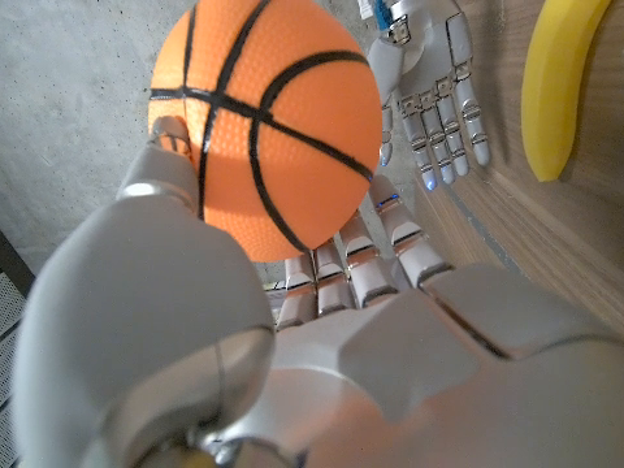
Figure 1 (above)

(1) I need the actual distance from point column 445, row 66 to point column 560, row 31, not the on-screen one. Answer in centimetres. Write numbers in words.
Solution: thirteen centimetres
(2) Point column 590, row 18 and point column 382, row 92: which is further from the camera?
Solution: point column 382, row 92
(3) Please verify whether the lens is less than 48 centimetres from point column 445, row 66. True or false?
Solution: true
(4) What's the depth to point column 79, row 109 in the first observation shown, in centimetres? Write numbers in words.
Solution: eighty-two centimetres
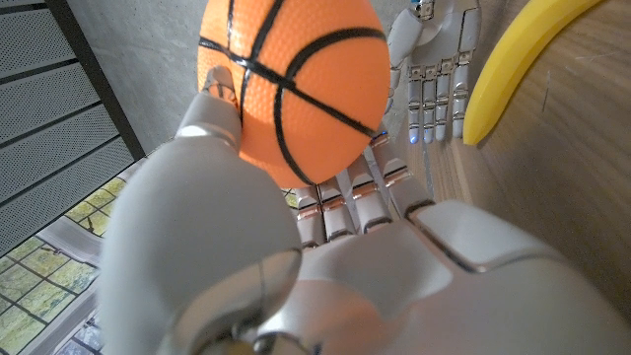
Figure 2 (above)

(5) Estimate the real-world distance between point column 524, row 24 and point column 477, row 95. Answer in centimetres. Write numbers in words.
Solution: six centimetres
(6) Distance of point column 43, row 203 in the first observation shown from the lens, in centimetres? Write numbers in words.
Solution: ninety-seven centimetres
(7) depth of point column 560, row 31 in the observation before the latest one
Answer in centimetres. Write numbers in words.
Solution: twenty-two centimetres
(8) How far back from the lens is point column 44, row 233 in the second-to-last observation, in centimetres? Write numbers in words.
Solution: one hundred three centimetres
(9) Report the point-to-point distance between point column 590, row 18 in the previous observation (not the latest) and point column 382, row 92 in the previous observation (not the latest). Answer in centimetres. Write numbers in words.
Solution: seventeen centimetres
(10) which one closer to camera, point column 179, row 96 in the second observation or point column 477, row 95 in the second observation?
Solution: point column 477, row 95 in the second observation
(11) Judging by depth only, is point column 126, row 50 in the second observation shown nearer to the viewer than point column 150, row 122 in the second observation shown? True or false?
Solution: true
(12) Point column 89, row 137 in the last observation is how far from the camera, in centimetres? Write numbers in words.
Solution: one hundred sixteen centimetres
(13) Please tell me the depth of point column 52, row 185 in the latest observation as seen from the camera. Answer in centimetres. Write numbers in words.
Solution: one hundred five centimetres
